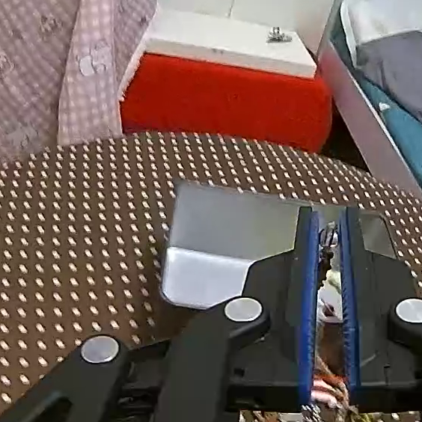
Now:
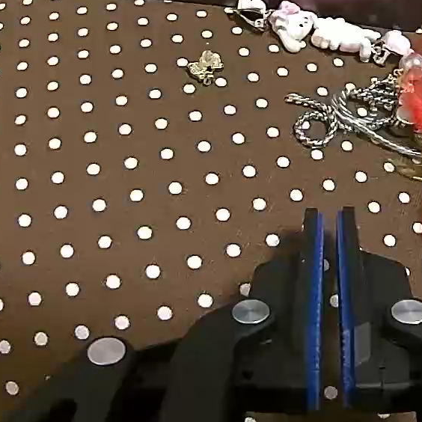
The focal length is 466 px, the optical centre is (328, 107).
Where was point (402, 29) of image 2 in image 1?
hidden
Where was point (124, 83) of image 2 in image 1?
out of view
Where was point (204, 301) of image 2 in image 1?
out of view
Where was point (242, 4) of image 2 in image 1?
hidden
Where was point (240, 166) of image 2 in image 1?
out of view
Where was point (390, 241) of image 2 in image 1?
out of view
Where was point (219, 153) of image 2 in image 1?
out of view
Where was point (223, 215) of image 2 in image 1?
out of view
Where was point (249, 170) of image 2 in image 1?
out of view
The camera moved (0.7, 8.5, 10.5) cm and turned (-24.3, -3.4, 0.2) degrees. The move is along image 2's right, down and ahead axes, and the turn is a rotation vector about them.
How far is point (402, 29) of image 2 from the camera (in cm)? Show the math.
In image 1: hidden, so can't triangulate
Estimated depth ≈ 20.1 cm
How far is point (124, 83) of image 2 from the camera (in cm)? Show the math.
In image 1: out of view, so can't triangulate
Estimated depth ≈ 14.5 cm
